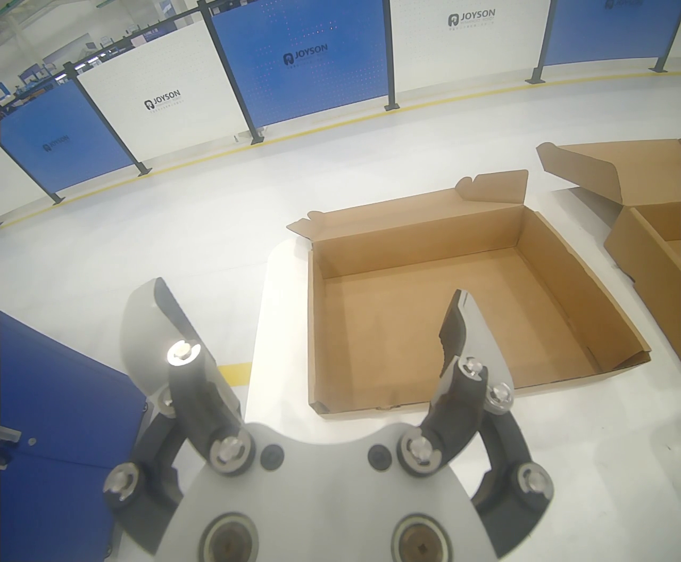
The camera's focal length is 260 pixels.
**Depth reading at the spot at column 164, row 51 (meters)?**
About 2.23m.

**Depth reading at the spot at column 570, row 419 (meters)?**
About 0.24m.

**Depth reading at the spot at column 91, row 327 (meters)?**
About 1.58m.

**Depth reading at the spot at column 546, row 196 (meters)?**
About 0.44m.

